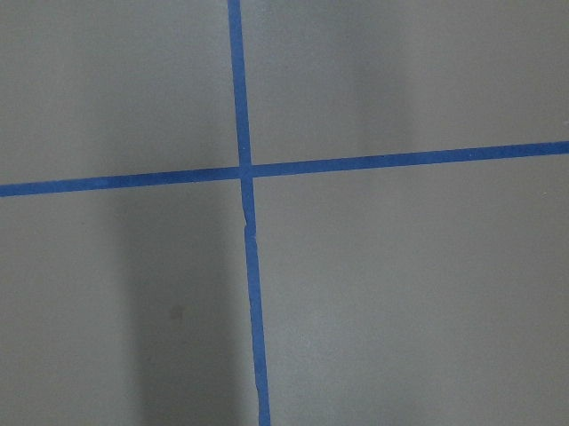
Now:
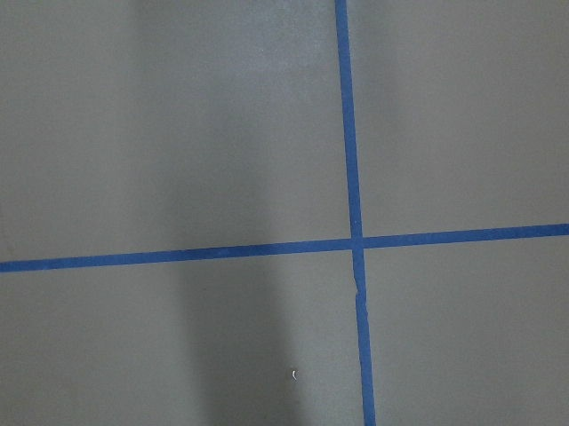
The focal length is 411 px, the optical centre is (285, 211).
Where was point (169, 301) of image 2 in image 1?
[44, 236]
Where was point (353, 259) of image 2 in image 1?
[241, 189]
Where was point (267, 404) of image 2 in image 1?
[151, 345]
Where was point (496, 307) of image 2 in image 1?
[390, 238]
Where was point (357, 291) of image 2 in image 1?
[246, 223]
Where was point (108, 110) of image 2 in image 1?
out of view
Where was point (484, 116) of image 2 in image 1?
[379, 35]
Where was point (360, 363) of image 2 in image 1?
[249, 299]
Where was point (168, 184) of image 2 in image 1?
[41, 108]
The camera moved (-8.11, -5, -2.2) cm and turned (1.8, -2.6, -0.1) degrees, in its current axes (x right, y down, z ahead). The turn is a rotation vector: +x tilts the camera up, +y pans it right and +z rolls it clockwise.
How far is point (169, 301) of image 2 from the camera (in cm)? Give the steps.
Match in image 1: (44, 236)
Lens distortion: small
Corrected for the turn = (44, 236) rotated by (-1.8, 2.6, 0.1) degrees = (68, 248)
Shift in x = 68 − 169 = -101 px
Pixels from centre = 68 − 285 = -217 px
Depth = (focal length × move right − pixels from centre × move ahead) / shift = (411 × (-8.11) − (-217) × (-2.2)) / (-101) = (-3333.21 − 477.4) / (-101) = -3810.61 / (-101) = 37.7 cm
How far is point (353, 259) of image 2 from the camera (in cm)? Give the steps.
Match in image 1: (241, 189)
Lens distortion: small
Corrected for the turn = (241, 189) rotated by (-1.8, 2.6, 0.1) degrees = (260, 202)
Shift in x = 260 − 353 = -93 px
Pixels from centre = 260 − 285 = -25 px
Depth = (focal length × move right − pixels from centre × move ahead) / shift = (411 × (-8.11) − (-25) × (-2.2)) / (-93) = (-3333.21 − 55) / (-93) = -3388.21 / (-93) = 36.4 cm
